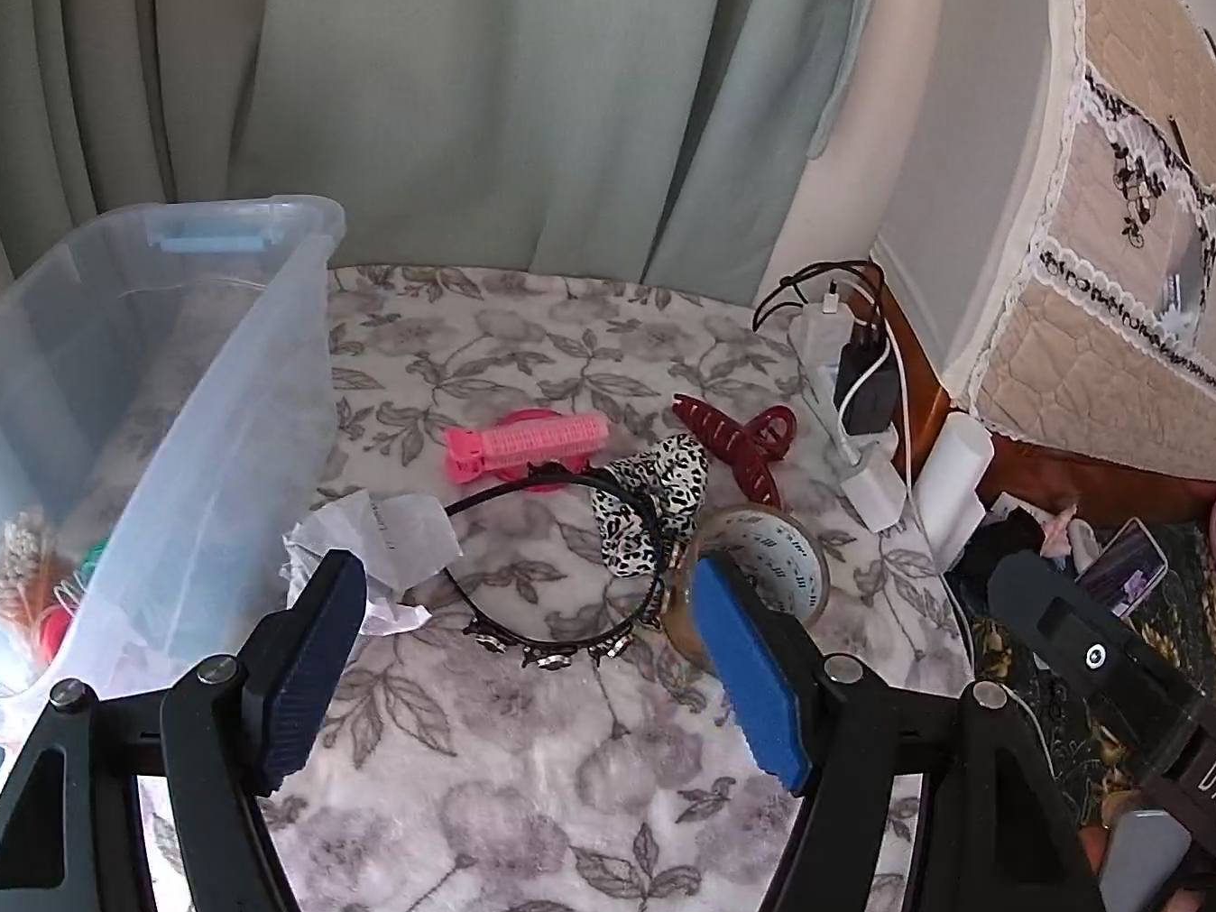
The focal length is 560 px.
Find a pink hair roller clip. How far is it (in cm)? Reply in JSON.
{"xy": [535, 439], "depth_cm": 35.3}
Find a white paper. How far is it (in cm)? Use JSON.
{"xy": [404, 541], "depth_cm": 25.5}
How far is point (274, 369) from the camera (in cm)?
24.4
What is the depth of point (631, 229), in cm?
47.6
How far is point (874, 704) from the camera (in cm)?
6.1
